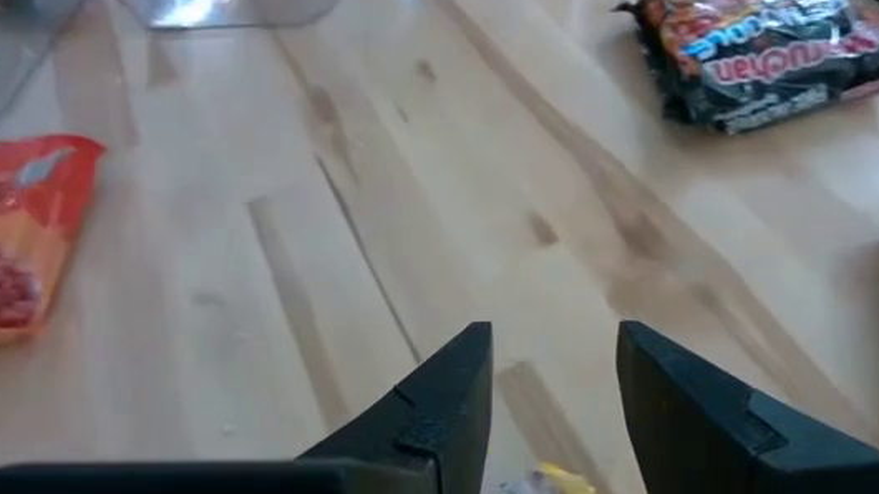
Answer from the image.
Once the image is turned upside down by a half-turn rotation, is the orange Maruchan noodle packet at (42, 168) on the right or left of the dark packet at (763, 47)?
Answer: Right.
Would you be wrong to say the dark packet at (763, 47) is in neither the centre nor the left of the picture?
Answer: No.
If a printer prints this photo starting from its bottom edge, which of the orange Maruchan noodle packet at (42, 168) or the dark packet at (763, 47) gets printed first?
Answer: The orange Maruchan noodle packet.
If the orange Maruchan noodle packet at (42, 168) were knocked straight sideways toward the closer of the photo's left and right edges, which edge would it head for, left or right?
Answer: Left.
